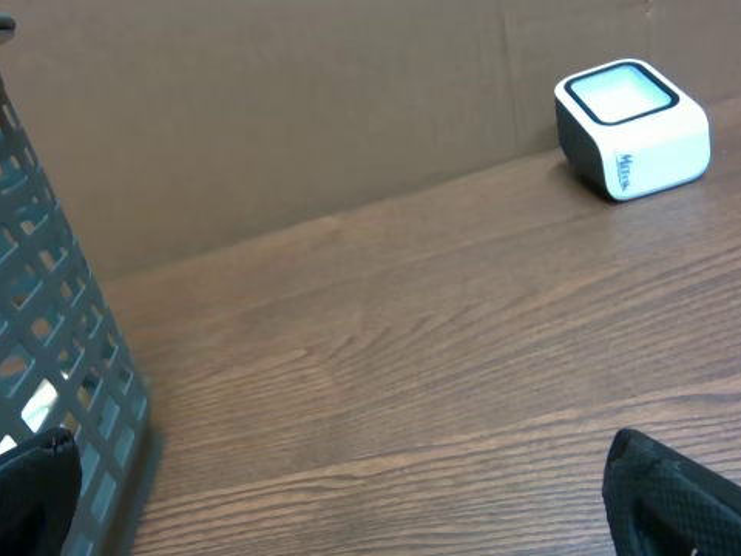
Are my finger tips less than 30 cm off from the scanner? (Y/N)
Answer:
N
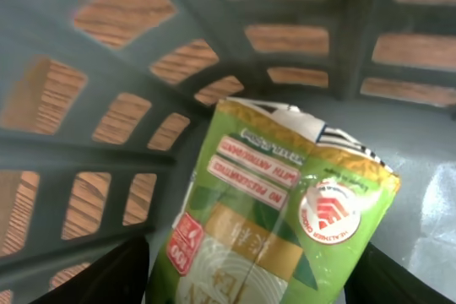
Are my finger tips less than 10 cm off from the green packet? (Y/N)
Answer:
Y
